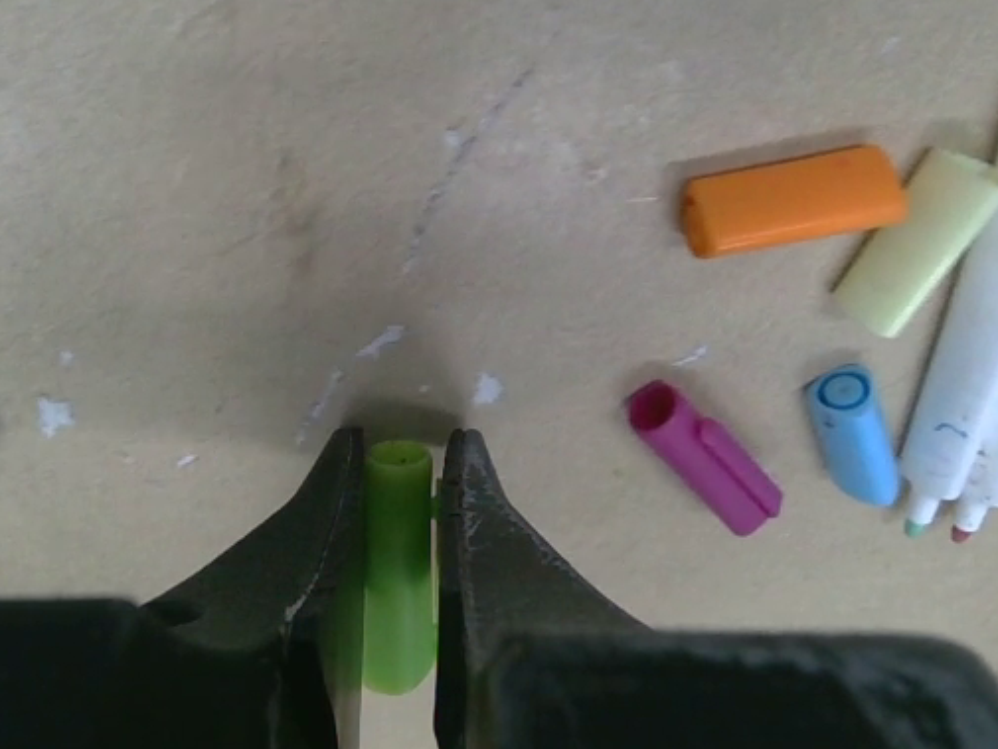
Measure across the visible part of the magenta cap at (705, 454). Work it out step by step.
Real size ≈ 1.2 cm
Endpoints: (682, 477), (729, 431)
Size in the image = √((729 − 682)² + (477 − 431)²) = 66 px
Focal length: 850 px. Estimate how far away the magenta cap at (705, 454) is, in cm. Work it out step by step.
Distance from the camera = focal length × real size / size in the image = 850 × 1.2 / 66 = 15.5 cm
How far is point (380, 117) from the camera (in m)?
0.115
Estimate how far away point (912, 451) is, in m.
0.172
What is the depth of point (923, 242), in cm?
13.3
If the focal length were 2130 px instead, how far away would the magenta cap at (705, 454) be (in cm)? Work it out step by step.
Distance from the camera = focal length × real size / size in the image = 2130 × 1.2 / 66 = 38.7 cm
